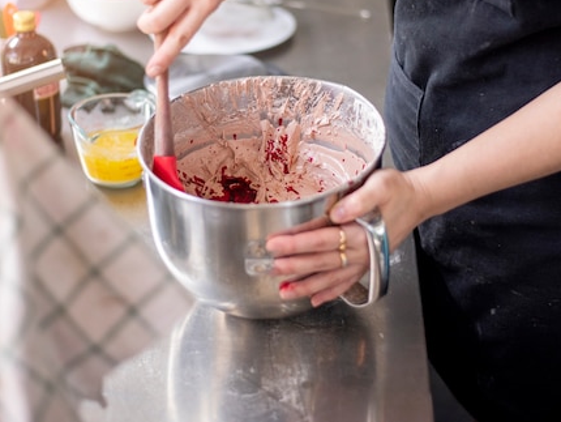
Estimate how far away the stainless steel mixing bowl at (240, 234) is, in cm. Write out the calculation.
Endpoints: (138, 149), (385, 149)
Physical span ≈ 25.4 cm
Span in the image = 385 − 138 = 247 px
Focal length ≈ 940 px
Depth = focal length × physical span / span in the image = 940 × 25.4 / 247 = 96.7 cm
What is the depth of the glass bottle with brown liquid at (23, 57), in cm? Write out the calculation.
Endpoints: (33, 12), (43, 130)
Physical span ≈ 17.5 cm
Span in the image = √((43 − 33)² + (130 − 12)²) = 118 px
Depth = focal length × physical span / span in the image = 940 × 17.5 / 118 = 139.4 cm
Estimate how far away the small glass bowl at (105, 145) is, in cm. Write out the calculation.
Endpoints: (112, 93), (111, 188)
Physical span ≈ 13.4 cm
Span in the image = √((112 − 111)² + (188 − 93)²) = 95 px
Depth = focal length × physical span / span in the image = 940 × 13.4 / 95 = 132.6 cm
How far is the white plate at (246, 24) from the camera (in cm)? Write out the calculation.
Endpoints: (183, 51), (296, 23)
Physical span ≈ 22.0 cm
Span in the image = √((296 − 183)² + (51 − 23)²) = 116 px
Depth = focal length × physical span / span in the image = 940 × 22.0 / 116 = 178.3 cm
